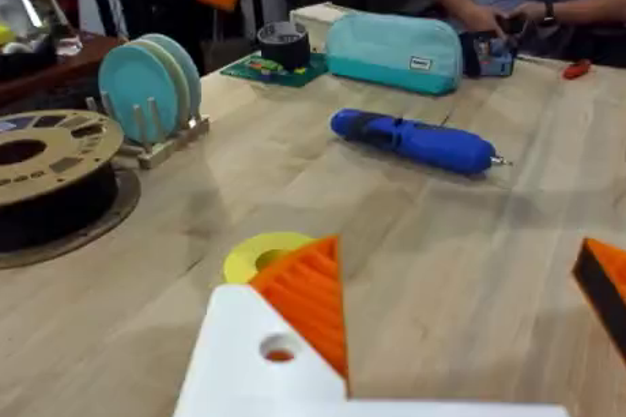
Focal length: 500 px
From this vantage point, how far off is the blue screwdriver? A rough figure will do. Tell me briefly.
The camera is 55 cm from the blue screwdriver.
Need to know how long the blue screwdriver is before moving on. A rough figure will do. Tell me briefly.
It comes to about 22 cm.
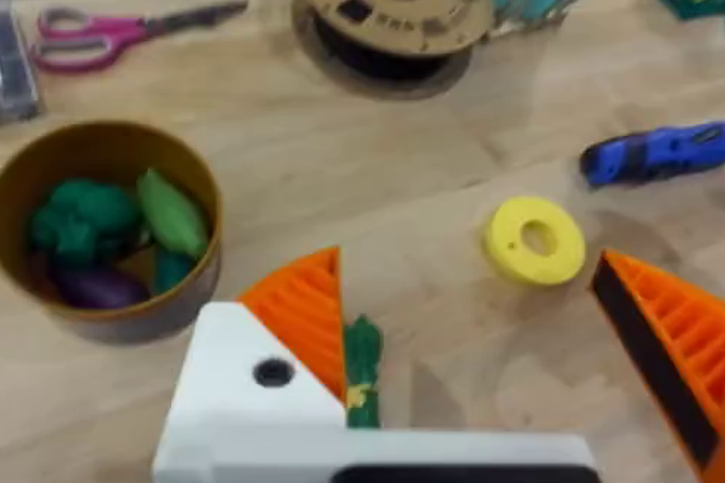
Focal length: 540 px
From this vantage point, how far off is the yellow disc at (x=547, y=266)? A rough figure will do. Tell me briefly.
The camera is 48 cm from the yellow disc at (x=547, y=266).
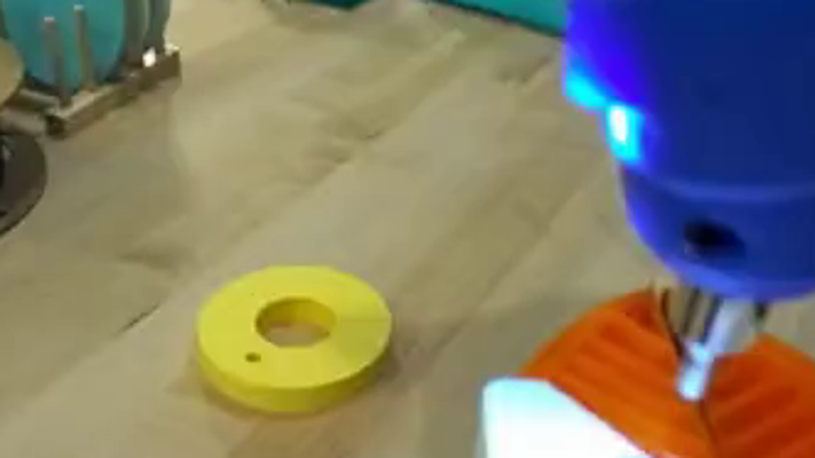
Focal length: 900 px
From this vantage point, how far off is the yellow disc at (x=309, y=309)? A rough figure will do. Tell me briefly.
The camera is 43 cm from the yellow disc at (x=309, y=309).
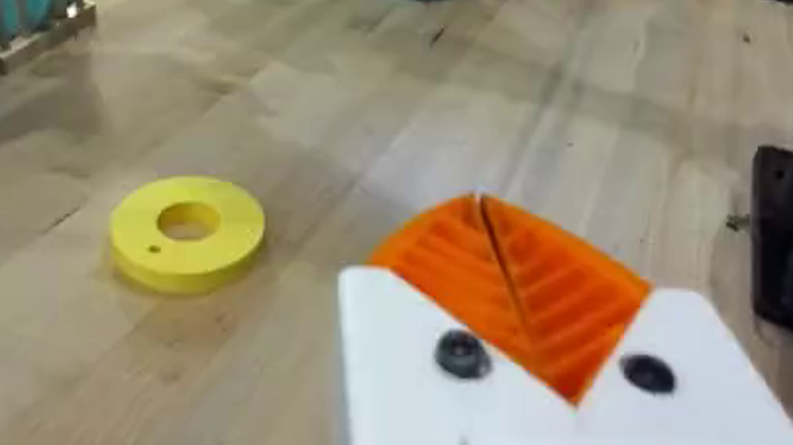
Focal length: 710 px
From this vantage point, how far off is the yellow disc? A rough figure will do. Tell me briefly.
The camera is 43 cm from the yellow disc.
